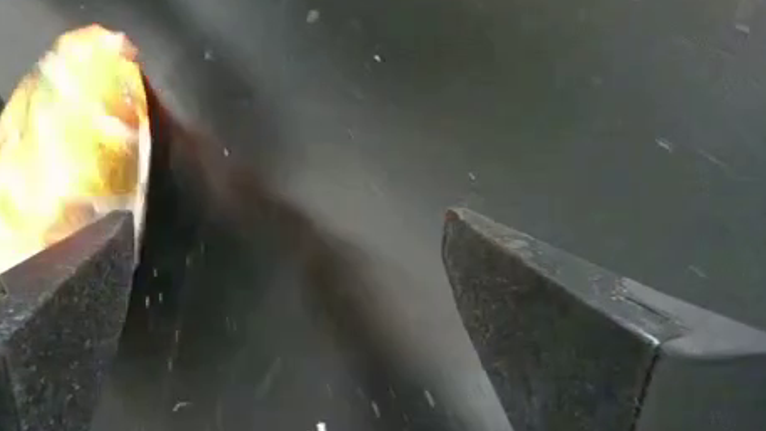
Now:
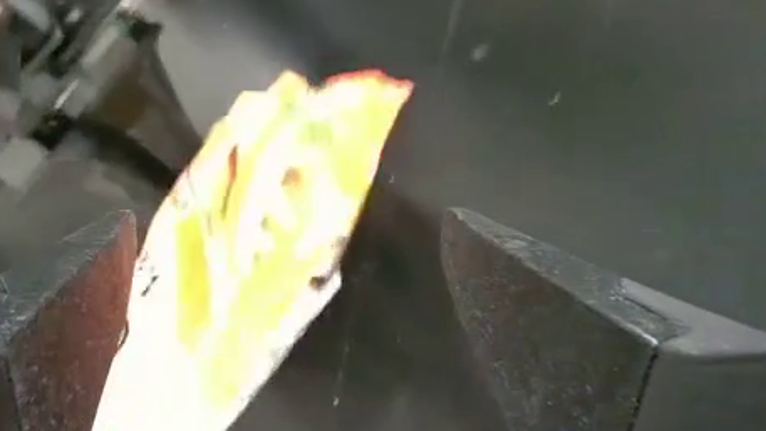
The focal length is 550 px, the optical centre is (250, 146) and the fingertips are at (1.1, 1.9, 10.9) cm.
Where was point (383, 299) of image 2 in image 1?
[216, 281]
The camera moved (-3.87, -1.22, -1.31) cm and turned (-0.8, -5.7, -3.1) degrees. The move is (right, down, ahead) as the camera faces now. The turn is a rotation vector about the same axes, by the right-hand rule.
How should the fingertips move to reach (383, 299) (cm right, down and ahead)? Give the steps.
In image 1: (216, 281)
Lens distortion: small
Without the rotation = (216, 281) rotated by (0.8, 5.7, 3.1) degrees = (264, 272)
Disparity in x = 264 - 383 = -119 px
Pixels from centre = 264 - 250 = 14 px
Depth = (focal length · move right - pixels from centre · move ahead) / disparity = (550 · (-3.87) - 14 · (-1.31)) / (-119) = (-2128.5 - (-18.34)) / (-119) = -2110.16 / (-119) = 17.7 cm
Right of the camera = (x - centre x) · depth / focal length = (383 - 250) · 17.7 / 550 = 4.3 cm
Down from the camera = (y - centre y) · depth / focal length = (299 - 146) · 17.7 / 550 = 4.9 cm
From the fingertips = (right, down, depth) - fingertips = (4.3, 4.9, 17.7) - (1.1, 1.9, 10.9) = (3.2, 3.0, 6.8) cm
Would closing now pinch that exact spot? no
